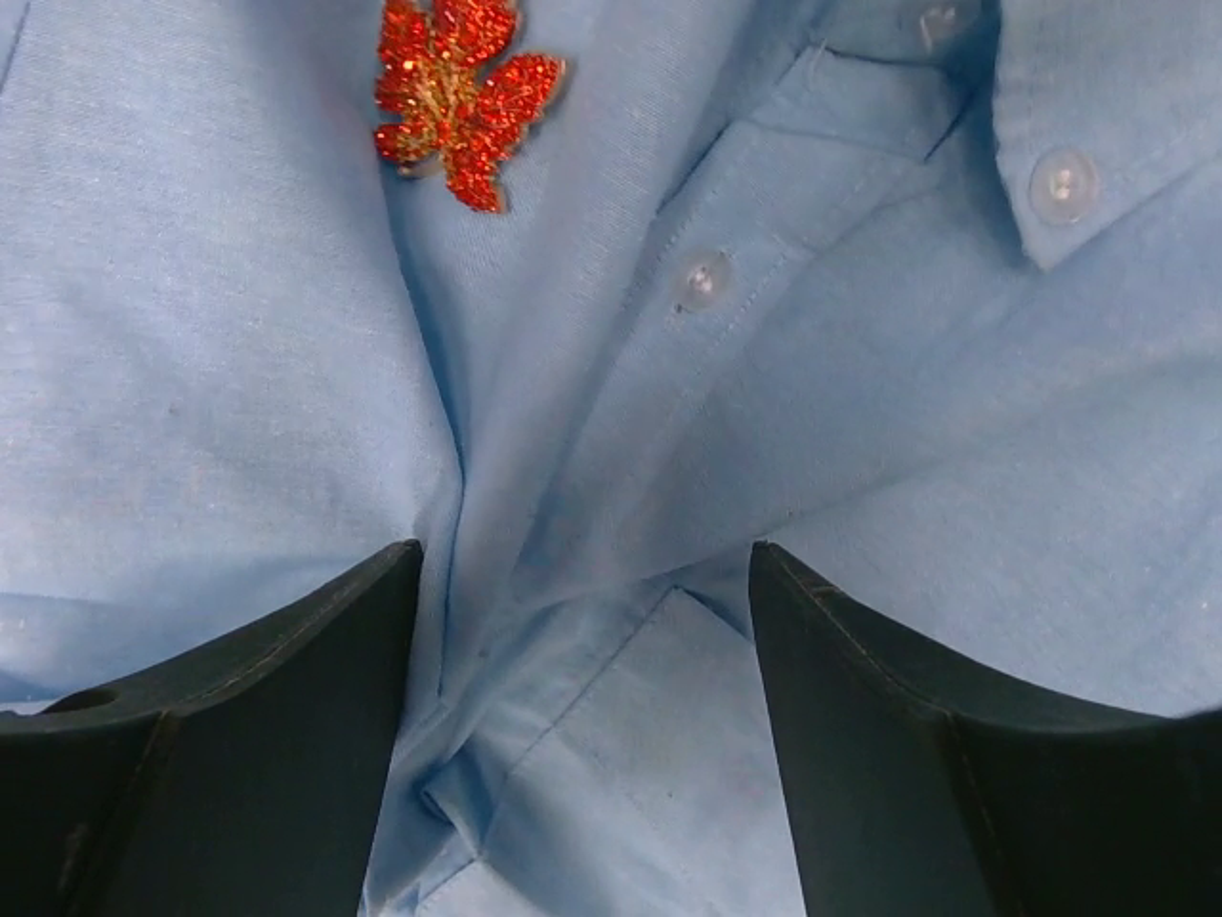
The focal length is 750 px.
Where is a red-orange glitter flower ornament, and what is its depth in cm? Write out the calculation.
Pixel: (453, 94)
Edges: (379, 51), (533, 123)
Size in pixels = √((533 - 379)² + (123 - 51)²) = 170 px
True size ≈ 3.0 cm
Depth = focal length · true size / size in pixels = 750 · 3.0 / 170 = 13.2 cm
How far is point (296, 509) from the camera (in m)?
0.14
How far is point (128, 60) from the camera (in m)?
0.12
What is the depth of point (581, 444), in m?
0.14
